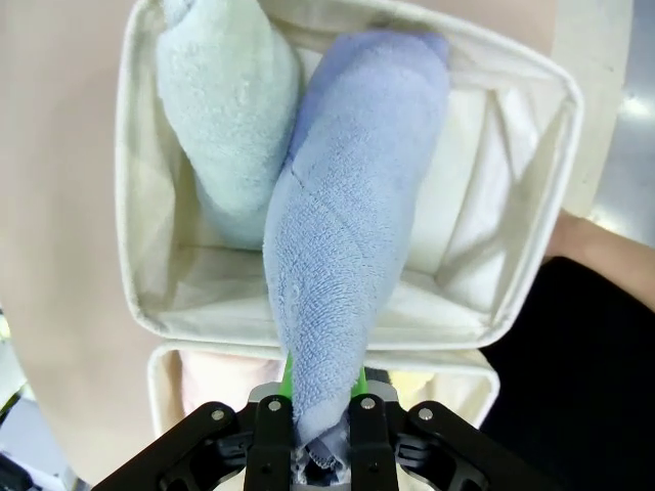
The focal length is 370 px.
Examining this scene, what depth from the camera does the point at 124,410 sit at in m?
0.43

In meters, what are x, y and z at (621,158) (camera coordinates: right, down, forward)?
(1.325, -0.428, 1.254)

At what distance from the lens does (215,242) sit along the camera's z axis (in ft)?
1.08

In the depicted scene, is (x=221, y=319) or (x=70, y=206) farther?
(x=70, y=206)

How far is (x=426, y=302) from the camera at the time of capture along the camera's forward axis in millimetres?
282

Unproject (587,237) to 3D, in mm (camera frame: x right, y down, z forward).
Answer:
(310, -18, 365)

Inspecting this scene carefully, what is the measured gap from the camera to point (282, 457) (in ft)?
0.26

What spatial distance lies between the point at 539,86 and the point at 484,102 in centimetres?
8.2

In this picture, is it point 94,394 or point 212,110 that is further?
point 94,394

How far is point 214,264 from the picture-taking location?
1.018ft

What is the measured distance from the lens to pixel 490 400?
27.7 centimetres

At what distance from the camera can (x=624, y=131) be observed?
3.945 feet

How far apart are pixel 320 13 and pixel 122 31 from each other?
0.654ft

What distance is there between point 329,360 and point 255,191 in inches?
5.60

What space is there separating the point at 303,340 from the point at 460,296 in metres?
0.23

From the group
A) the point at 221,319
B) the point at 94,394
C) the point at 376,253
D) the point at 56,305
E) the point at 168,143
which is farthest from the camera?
the point at 94,394

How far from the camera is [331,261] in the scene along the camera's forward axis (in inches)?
4.85

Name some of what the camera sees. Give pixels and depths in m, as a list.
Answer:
- grey-green towel (229, 114): 0.162 m
- blue towel (349, 236): 0.127 m
